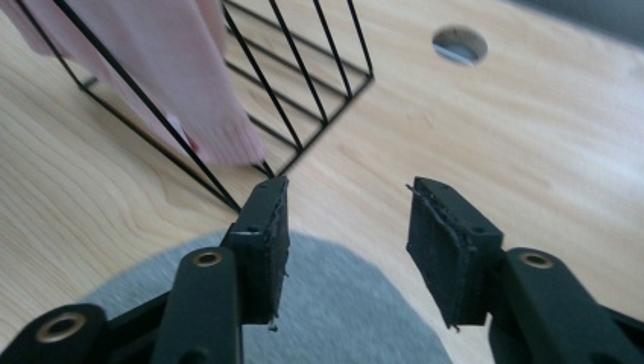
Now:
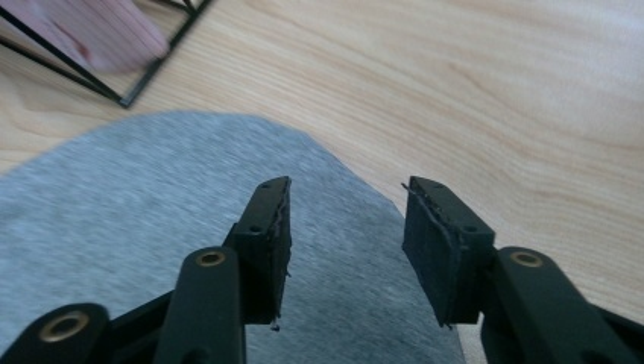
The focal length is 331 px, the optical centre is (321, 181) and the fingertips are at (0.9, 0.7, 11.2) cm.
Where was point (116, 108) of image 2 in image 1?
[234, 215]
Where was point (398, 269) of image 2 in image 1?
out of view
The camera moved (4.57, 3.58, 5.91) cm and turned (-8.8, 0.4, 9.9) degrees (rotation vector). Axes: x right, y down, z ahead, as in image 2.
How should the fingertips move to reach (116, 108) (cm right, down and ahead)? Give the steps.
In image 1: (234, 215)
Lens distortion: small
Corrected for the turn = (234, 215) rotated by (8.8, -0.4, -9.9) degrees = (235, 179)
Parallax in x = 235 - 116 = 119 px
Pixels from centre = 235 - 321 = -86 px
Depth = (focal length * move right - pixels from centre * move ahead) / parallax = (331 * 4.57 - (-86) * 5.91) / 119 = (1512.67 - (-508.26)) / 119 = 2020.93 / 119 = 17.0 cm
Right of the camera = (x - centre x) * depth / focal length = (116 - 321) * 17.0 / 331 = -10.5 cm
Down from the camera = (y - centre y) * depth / focal length = (108 - 181) * 17.0 / 331 = -3.7 cm
From the fingertips = (right, down, depth) - fingertips = (-10.5, -3.7, 17.0) - (0.9, 0.7, 11.2) = (-11.4, -4.4, 5.8) cm
Is that point where the fingertips would close? no
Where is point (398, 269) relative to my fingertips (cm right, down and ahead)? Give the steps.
In image 1: out of view, so can't triangulate
Depth ≈ 12.4 cm
Right of the camera = (x - centre x) * depth / focal length = (398 - 321) * 12.4 / 331 = 2.9 cm
Down from the camera = (y - centre y) * depth / focal length = (269 - 181) * 12.4 / 331 = 3.3 cm
From the fingertips = (right, down, depth) - fingertips = (2.9, 3.3, 12.4) - (0.9, 0.7, 11.2) = (2.0, 2.6, 1.2) cm
Is that point where the fingertips would close? no
